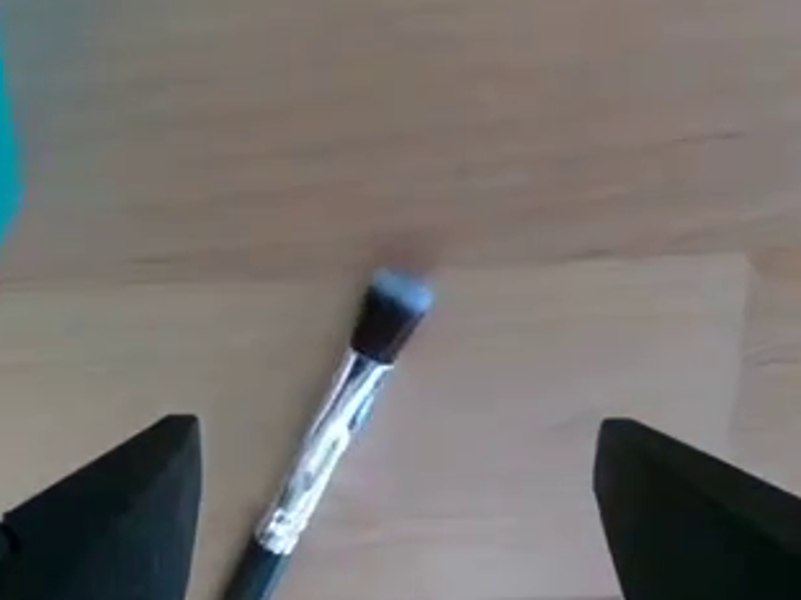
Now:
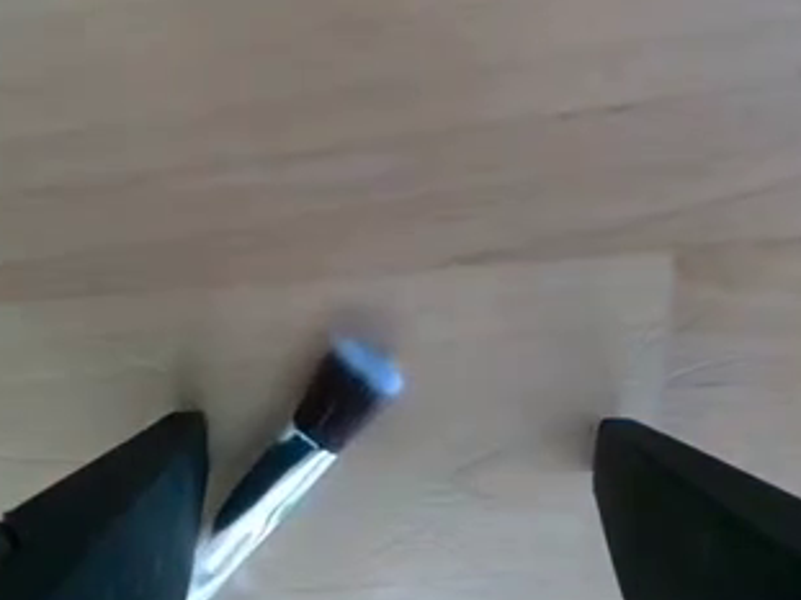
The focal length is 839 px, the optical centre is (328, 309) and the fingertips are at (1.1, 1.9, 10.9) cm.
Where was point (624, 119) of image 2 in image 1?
[717, 145]
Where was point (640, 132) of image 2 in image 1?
[729, 160]
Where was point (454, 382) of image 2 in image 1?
[558, 352]
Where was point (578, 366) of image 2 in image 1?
[667, 345]
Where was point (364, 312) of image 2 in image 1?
[485, 295]
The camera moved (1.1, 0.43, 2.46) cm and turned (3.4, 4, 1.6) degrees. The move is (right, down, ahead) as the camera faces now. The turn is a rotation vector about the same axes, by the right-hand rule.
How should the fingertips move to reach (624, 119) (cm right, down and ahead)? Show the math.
Same point in image 1: (717, 145)
Lens distortion: small
Without the rotation = (717, 145) rotated by (-3.4, -4, -1.6) degrees = (641, 191)
Disparity in y = 191 - 119 = 72 px
Pixels from centre = 191 - 309 = -118 px
Depth = (focal length · move down - pixels from centre · move ahead) / disparity = (839 · 0.43 - (-118) · 2.46) / 72 = (360.77 - (-290.28)) / 72 = 651.05 / 72 = 9.0 cm
Right of the camera = (x - centre x) · depth / focal length = (624 - 328) · 9.0 / 839 = 3.2 cm
Down from the camera = (y - centre y) · depth / focal length = (119 - 309) · 9.0 / 839 = -2.0 cm
From the fingertips = (right, down, depth) - fingertips = (3.2, -2.0, 9.0) - (1.1, 1.9, 10.9) = (2.1, -3.9, -1.9) cm
Between the fingers? no
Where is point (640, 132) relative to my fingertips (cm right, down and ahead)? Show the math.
Same point in image 1: (729, 160)
Lens distortion: small
Without the rotation = (729, 160) rotated by (-3.4, -4, -1.6) degrees = (653, 205)
Disparity in y = 205 - 132 = 73 px
Pixels from centre = 205 - 309 = -104 px
Depth = (focal length · move down - pixels from centre · move ahead) / disparity = (839 · 0.43 - (-104) · 2.46) / 73 = (360.77 - (-255.84)) / 73 = 616.61 / 73 = 8.4 cm
Right of the camera = (x - centre x) · depth / focal length = (640 - 328) · 8.4 / 839 = 3.1 cm
Down from the camera = (y - centre y) · depth / focal length = (132 - 309) · 8.4 / 839 = -1.8 cm
From the fingertips = (right, down, depth) - fingertips = (3.1, -1.8, 8.4) - (1.1, 1.9, 10.9) = (2.0, -3.7, -2.5) cm
Between the fingers? no
